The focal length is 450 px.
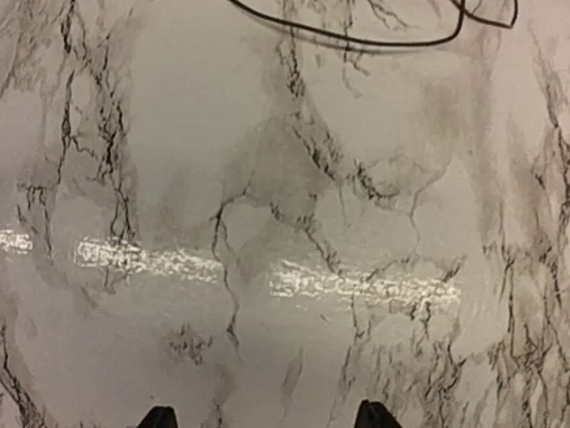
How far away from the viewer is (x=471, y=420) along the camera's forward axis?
0.173 metres

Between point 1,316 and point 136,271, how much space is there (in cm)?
6.5

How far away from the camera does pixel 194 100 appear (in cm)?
17.3

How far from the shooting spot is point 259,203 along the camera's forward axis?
6.78 inches

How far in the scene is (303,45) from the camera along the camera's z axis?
179mm

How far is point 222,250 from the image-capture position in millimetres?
170

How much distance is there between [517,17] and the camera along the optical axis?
0.624ft

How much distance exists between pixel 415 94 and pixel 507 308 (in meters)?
0.100

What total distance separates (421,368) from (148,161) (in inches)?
5.43

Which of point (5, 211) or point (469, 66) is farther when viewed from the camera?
point (469, 66)

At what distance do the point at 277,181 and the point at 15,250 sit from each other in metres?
0.112

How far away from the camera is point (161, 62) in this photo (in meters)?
0.173

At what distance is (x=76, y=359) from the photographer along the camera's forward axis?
161mm

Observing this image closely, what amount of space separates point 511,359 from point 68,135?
212 mm

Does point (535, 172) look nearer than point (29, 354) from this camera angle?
No

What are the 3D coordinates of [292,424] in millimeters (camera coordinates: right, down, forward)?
(3, 84, 167)

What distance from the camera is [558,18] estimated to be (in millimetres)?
193

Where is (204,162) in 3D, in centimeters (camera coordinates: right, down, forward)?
(-3.1, -2.0, 17.2)

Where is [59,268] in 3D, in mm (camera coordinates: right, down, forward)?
(-90, 22, 164)

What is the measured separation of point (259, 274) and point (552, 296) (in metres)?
0.134
